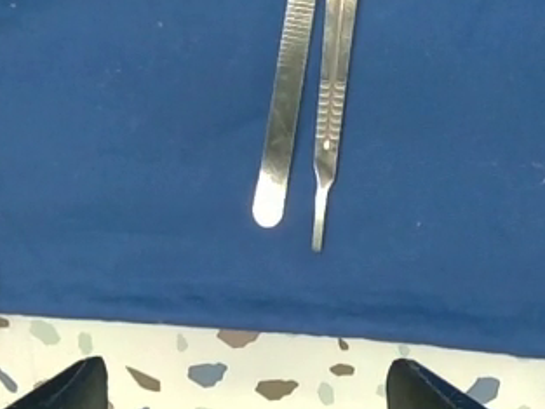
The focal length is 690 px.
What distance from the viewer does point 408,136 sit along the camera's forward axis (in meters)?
0.25

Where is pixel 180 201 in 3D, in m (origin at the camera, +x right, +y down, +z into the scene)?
(-0.037, -0.001, 0.274)

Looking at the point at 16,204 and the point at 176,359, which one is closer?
the point at 16,204

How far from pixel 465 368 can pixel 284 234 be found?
9.8cm

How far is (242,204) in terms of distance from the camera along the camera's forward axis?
270 mm

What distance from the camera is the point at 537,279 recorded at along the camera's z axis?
0.827 ft

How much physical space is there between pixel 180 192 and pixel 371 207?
75mm

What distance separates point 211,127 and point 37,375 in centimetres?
15.2

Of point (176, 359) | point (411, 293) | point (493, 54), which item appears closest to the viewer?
point (493, 54)

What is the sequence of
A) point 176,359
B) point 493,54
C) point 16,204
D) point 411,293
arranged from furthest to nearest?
1. point 176,359
2. point 16,204
3. point 411,293
4. point 493,54

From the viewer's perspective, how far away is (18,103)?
274 millimetres

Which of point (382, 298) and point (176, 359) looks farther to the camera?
point (176, 359)

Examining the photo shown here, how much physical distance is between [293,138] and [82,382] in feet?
0.51

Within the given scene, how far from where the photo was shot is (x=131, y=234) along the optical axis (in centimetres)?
28.0

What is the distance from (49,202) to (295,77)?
0.370 ft

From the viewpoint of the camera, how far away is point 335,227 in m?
0.27

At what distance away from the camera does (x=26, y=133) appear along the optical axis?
0.28m

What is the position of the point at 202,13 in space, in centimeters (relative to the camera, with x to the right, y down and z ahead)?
(-2.5, -6.8, 25.5)

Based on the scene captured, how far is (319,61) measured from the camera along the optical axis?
0.834 ft

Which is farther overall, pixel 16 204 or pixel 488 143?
pixel 16 204

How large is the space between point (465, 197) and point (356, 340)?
0.258 feet

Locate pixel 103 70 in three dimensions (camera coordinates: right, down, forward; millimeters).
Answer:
(-64, -50, 265)

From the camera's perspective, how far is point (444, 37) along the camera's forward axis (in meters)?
0.24
